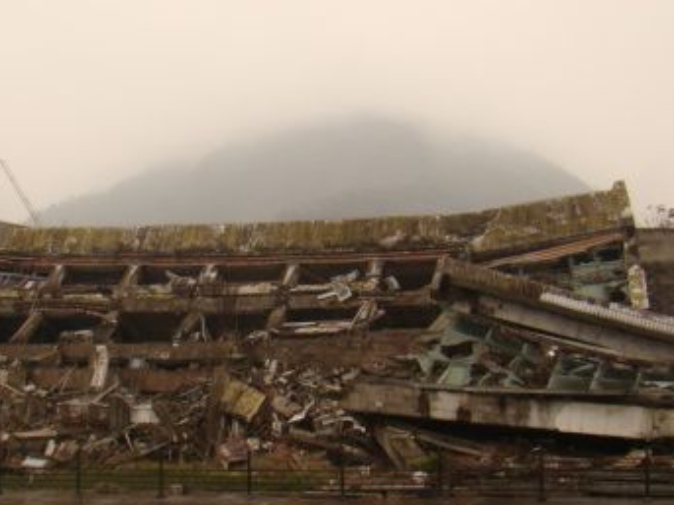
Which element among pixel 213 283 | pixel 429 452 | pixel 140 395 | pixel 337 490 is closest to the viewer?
pixel 337 490

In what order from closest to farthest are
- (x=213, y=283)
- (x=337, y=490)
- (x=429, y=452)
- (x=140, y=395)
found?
(x=337, y=490), (x=429, y=452), (x=140, y=395), (x=213, y=283)

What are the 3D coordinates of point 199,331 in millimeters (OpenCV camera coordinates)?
(-4149, 2370, 31410)

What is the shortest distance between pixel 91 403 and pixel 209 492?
26.4ft

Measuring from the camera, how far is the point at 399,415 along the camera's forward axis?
2143 centimetres

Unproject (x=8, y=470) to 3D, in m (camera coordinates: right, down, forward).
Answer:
(-7.52, 5.00, 23.35)

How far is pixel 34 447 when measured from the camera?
25.3 metres

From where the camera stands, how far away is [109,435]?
82.3 feet

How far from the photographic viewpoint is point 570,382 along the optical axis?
20.9m

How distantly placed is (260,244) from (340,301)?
18.6 feet

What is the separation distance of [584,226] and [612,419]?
12.3m

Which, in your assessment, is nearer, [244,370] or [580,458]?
[580,458]

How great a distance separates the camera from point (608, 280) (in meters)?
28.9

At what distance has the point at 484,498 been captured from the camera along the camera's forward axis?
685 inches

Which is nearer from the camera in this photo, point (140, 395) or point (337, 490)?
point (337, 490)

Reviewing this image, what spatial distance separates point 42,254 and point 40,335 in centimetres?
396

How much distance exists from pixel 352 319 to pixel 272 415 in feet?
20.4

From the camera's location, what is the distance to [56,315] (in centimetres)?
3265

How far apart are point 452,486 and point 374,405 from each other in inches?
140

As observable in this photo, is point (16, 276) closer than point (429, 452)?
No

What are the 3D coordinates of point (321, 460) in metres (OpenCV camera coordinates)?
(-0.34, 4.54, 22.75)

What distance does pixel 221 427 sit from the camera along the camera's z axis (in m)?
24.8

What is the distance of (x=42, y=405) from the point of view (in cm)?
2665
